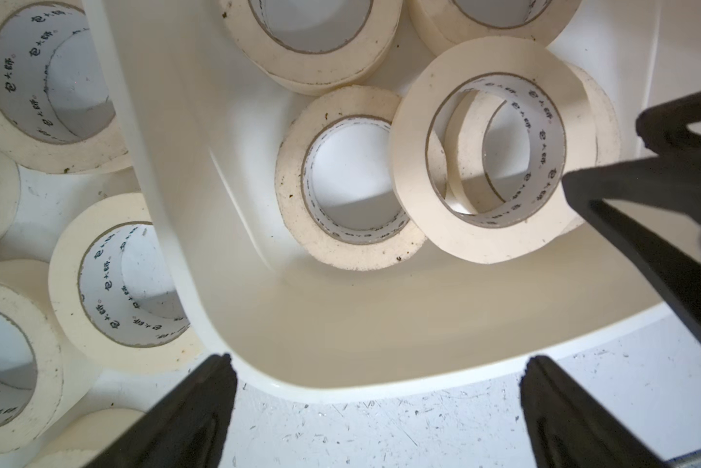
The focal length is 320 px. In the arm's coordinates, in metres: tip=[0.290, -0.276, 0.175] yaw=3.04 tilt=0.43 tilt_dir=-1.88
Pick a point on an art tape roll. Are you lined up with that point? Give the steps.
Art tape roll: pixel (27, 69)
Where the gripper would land: (362, 260)
Gap right in the image ≈ -0.224 m
Gap up in the image ≈ 0.122 m
Image right, in the arm's axes = (cos(yaw), sin(yaw)) = (cos(3.04), sin(3.04)) = (-0.995, 0.101)
Image up, in the arm's axes = (-sin(yaw), cos(yaw)) = (-0.101, -0.995)
Move = gap right × image right + gap up × image up = -0.224 × (-0.995, 0.101) + 0.122 × (-0.101, -0.995) = (0.211, -0.144) m
New position = tip + move = (0.290, -0.276) + (0.211, -0.144) = (0.501, -0.420) m
Length of the move = √(0.211² + (-0.144)²) = 0.255 m
Lined up (within 0.02 m)? 0.255 ≥ 0.02, so no
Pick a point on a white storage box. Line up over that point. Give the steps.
White storage box: pixel (328, 333)
Where the gripper would land: (362, 260)
Gap right in the image ≈ -0.022 m
Gap up in the image ≈ -0.039 m
Image right, in the arm's axes = (cos(yaw), sin(yaw)) = (cos(3.04), sin(3.04)) = (-0.995, 0.101)
Image up, in the arm's axes = (-sin(yaw), cos(yaw)) = (-0.101, -0.995)
Move = gap right × image right + gap up × image up = -0.022 × (-0.995, 0.101) + (-0.039) × (-0.101, -0.995) = (0.026, 0.037) m
New position = tip + move = (0.290, -0.276) + (0.026, 0.037) = (0.316, -0.239) m
Length of the move = √(0.026² + 0.037²) = 0.045 m
Lined up already (within 0.02 m)? 0.045 ≥ 0.02, so no
